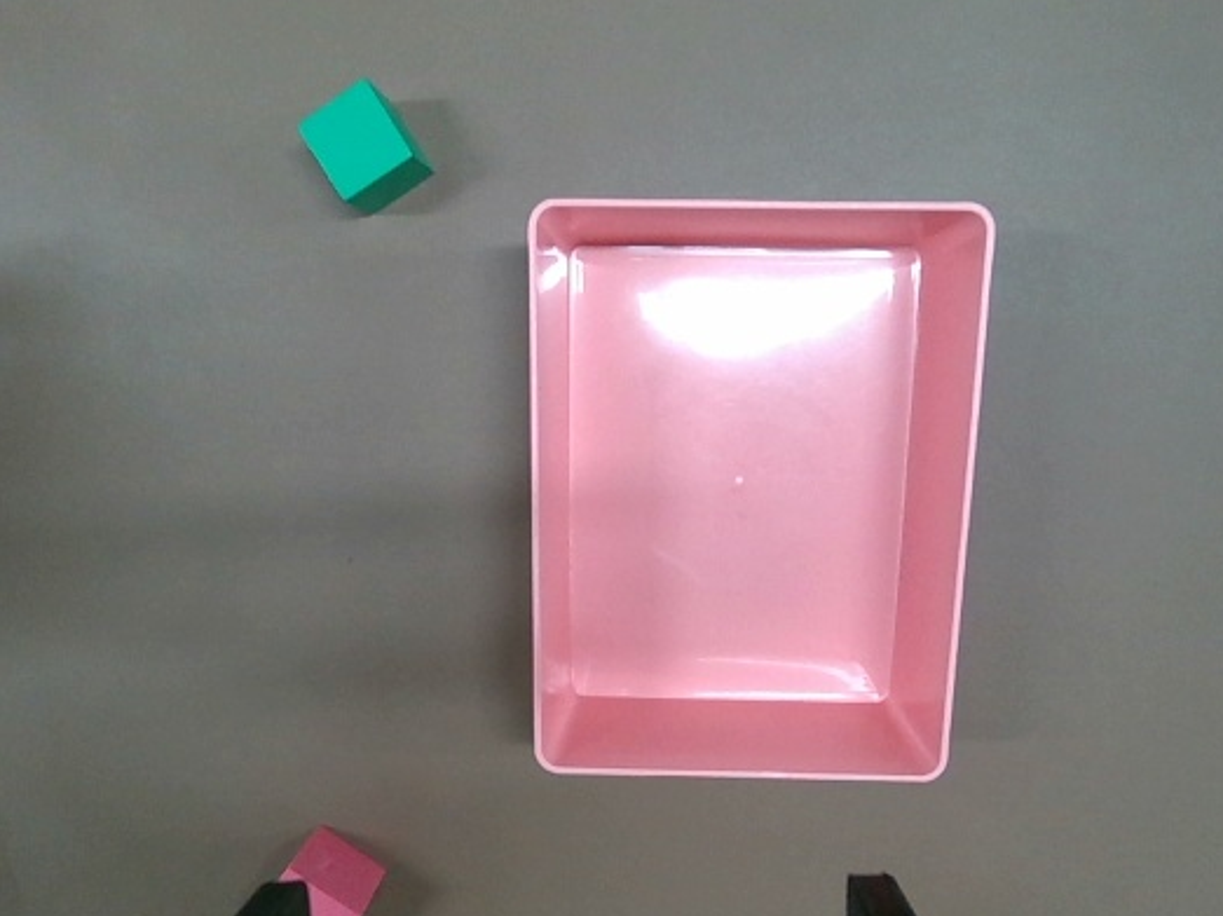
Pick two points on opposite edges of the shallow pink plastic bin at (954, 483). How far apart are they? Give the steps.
Actual size ≈ 32.5 cm
Edges: (754, 777), (761, 203)
Size in pixels = √((761 − 754)² + (777 − 203)²) = 574 px
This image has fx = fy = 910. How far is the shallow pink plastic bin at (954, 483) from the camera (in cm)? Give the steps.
Distance = focal length × actual size / size in pixels = 910 × 32.5 / 574 = 51.5 cm
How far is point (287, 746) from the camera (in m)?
0.651
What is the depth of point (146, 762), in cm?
65.7
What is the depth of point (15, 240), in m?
0.576
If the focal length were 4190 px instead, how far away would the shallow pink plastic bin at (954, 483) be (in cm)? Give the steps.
Distance = focal length × actual size / size in pixels = 4190 × 32.5 / 574 = 237.2 cm
